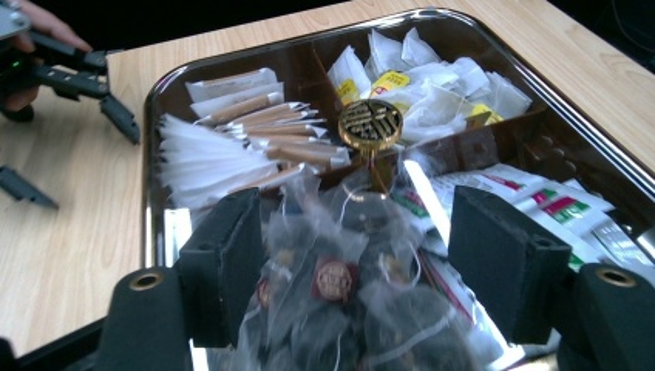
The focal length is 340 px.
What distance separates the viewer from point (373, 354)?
0.140m

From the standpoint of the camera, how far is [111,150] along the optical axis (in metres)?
0.290

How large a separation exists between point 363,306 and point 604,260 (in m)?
0.117

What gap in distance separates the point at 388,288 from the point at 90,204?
238 millimetres

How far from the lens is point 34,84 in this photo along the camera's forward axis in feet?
0.798

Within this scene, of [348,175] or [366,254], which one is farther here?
[348,175]

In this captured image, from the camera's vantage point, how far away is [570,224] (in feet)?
0.560

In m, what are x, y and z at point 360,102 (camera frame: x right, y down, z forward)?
(0.018, -0.044, 0.180)

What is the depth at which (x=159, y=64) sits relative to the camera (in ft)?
1.171

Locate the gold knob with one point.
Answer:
(371,122)

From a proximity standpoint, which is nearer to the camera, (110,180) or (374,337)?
(374,337)

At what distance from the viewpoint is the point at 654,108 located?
0.276 metres

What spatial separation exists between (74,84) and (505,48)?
0.317 meters

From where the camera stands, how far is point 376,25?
0.268m

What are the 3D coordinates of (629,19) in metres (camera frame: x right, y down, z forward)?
(1.068, -0.586, 1.182)

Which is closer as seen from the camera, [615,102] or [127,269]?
[127,269]

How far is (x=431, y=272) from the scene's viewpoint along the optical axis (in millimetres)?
161
